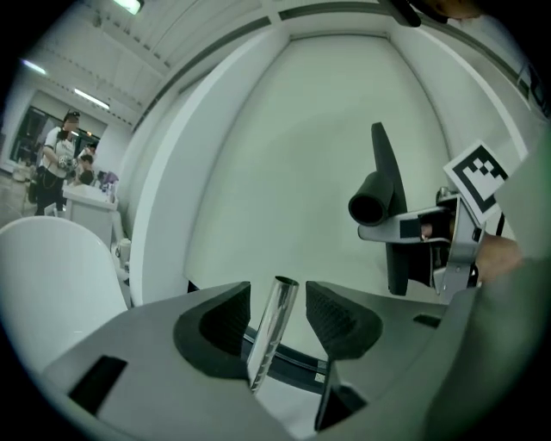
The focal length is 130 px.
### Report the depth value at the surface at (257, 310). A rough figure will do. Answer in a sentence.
That's 29 centimetres.

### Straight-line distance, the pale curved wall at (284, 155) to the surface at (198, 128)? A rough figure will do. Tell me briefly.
Best guess: 33 centimetres.

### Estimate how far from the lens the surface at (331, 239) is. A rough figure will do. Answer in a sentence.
Its depth is about 26 centimetres.

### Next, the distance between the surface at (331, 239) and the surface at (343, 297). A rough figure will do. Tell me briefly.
About 22 centimetres.

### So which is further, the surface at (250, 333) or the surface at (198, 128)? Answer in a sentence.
The surface at (198, 128) is the more distant one.

